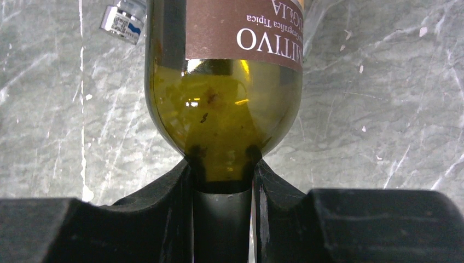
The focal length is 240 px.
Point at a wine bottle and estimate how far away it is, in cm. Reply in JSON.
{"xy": [222, 75], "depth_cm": 8.3}
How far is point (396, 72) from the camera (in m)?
0.26
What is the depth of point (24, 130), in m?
0.31
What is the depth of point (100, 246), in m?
0.05
